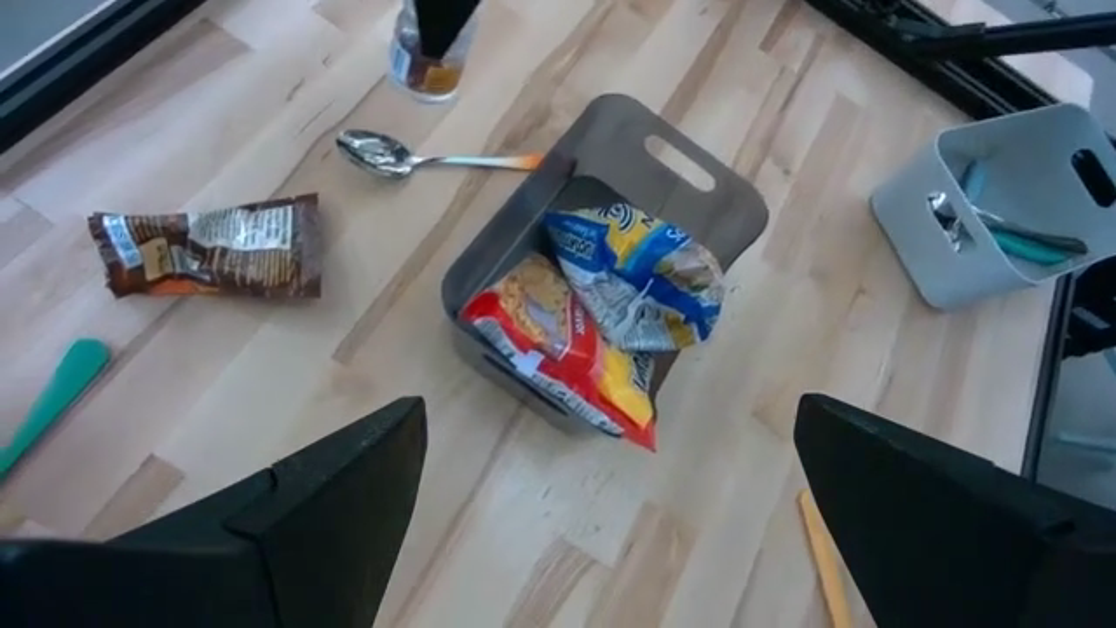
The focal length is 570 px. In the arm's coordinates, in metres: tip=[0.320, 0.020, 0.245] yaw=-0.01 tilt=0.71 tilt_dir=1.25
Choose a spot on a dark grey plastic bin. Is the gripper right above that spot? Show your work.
Dark grey plastic bin: pixel (598, 168)
Spot straight below the gripper: (475, 481)
Error right in the image ≈ 0.081 m
Error up in the image ≈ 0.227 m
Image right, in the arm's axes = (cos(yaw), sin(yaw)) = (cos(-0.01), sin(-0.01)) = (1.000, -0.010)
Image up, in the arm's axes = (-sin(yaw), cos(yaw)) = (0.010, 1.000)
Move = error right × image right + error up × image up = 0.081 × (1.000, -0.010) + 0.227 × (0.010, 1.000) = (0.083, 0.226) m
Goal = tip + move = (0.320, 0.020) + (0.083, 0.226) = (0.403, 0.246) m
Length of the move = √(0.083² + 0.226²) = 0.241 m
Lined up (within 0.02 m)? 0.241 ≥ 0.02, so no
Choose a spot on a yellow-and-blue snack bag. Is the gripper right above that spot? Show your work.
Yellow-and-blue snack bag: pixel (646, 276)
Spot straight below the gripper: (475, 481)
Error right in the image ≈ 0.077 m
Error up in the image ≈ 0.103 m
Image right, in the arm's axes = (cos(yaw), sin(yaw)) = (cos(-0.01), sin(-0.01)) = (1.000, -0.010)
Image up, in the arm's axes = (-sin(yaw), cos(yaw)) = (0.010, 1.000)
Move = error right × image right + error up × image up = 0.077 × (1.000, -0.010) + 0.103 × (0.010, 1.000) = (0.078, 0.102) m
Goal = tip + move = (0.320, 0.020) + (0.078, 0.102) = (0.398, 0.122) m
Length of the move = √(0.078² + 0.102²) = 0.128 m
Lined up (within 0.02 m)? 0.128 ≥ 0.02, so no
